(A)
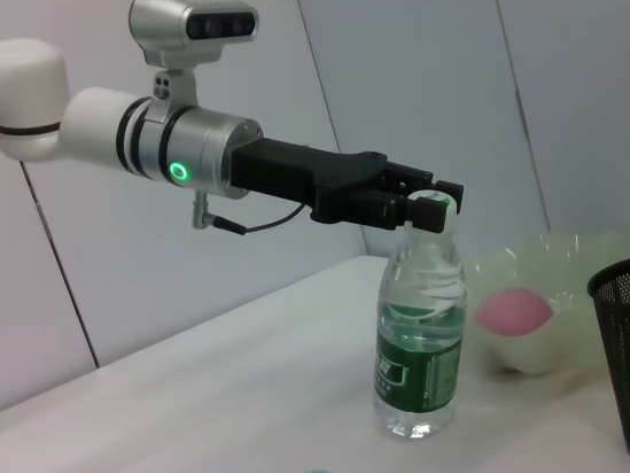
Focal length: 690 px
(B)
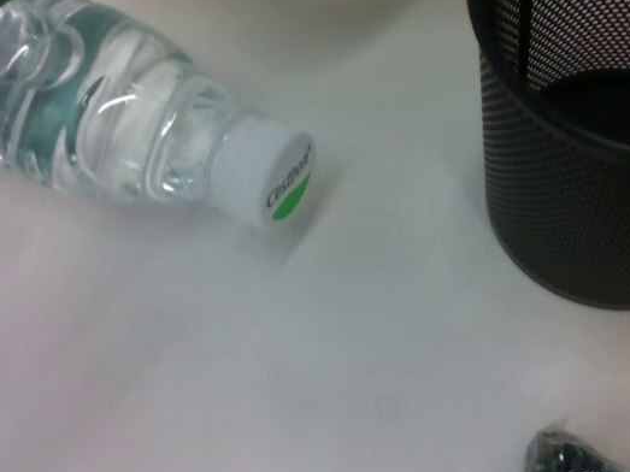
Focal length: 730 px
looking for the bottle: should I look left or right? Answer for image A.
right
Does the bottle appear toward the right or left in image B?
left
